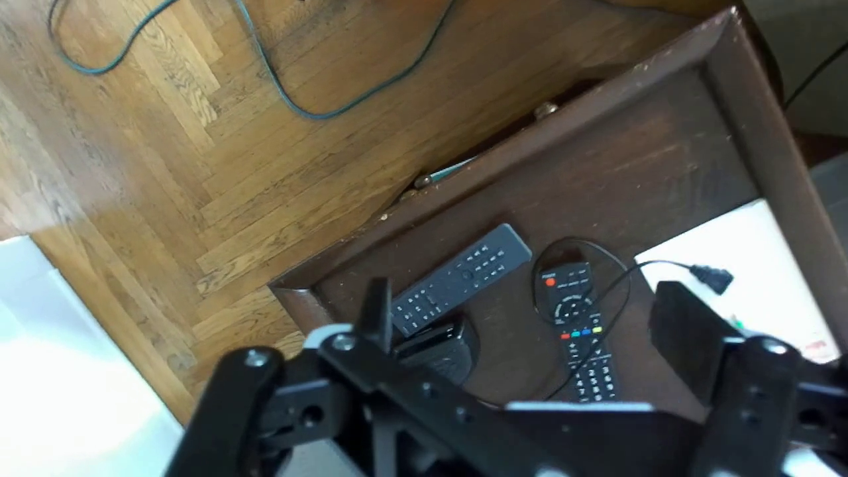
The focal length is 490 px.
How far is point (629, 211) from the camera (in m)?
0.472
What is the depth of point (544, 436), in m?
0.085
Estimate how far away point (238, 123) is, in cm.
122.2
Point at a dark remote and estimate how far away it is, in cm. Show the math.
Location: (495, 256)
Opposite edges: (445, 262), (469, 298)
Size in pixels = √((469 - 445)² + (298 - 262)²) = 43 px
True size ≈ 4.6 cm
Distance from the camera = focal length × true size / size in pixels = 490 × 4.6 / 43 = 52.4 cm
